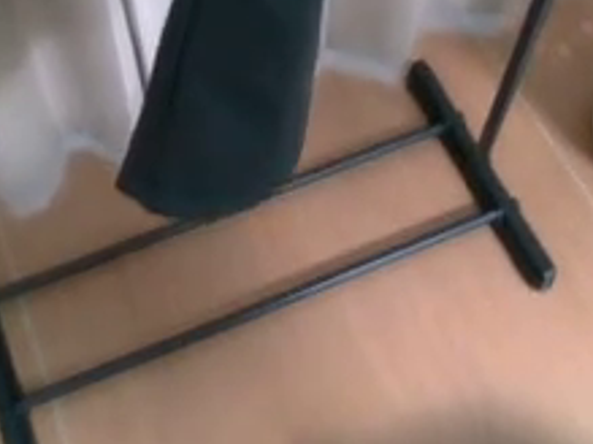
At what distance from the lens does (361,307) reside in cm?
133.9

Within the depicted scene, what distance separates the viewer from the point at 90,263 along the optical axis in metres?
1.349

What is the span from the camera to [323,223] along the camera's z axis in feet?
4.605

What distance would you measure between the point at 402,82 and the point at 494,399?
0.567 m

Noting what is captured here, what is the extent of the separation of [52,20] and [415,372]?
700 mm

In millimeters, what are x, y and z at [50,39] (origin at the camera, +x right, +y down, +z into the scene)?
(-335, -246, 1166)

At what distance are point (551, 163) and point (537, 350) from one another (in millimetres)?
329

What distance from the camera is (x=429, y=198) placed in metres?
1.429

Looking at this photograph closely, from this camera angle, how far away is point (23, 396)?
1.245 meters

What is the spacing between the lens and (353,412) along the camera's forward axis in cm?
126.1

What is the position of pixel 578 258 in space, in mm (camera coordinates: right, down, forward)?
(425, 55, 1386)

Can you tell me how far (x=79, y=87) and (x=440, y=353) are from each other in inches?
25.45

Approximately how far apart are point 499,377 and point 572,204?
1.058 ft

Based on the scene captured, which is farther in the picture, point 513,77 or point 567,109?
point 567,109

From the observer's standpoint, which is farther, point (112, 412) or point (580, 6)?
point (580, 6)

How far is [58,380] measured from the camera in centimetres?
127.7

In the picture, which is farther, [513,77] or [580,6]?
[580,6]

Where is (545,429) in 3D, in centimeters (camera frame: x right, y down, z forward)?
(33.7, 28.3, 125.3)

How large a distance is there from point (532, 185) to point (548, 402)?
0.356 metres

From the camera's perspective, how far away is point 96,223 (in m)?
1.396

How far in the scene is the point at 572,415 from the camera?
126.5cm
